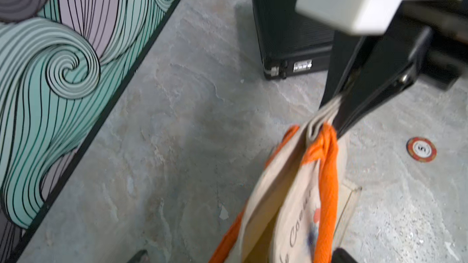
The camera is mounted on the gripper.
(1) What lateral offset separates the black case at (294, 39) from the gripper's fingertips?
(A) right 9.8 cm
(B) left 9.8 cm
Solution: A
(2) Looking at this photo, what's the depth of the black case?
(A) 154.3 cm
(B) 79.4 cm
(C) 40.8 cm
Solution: C
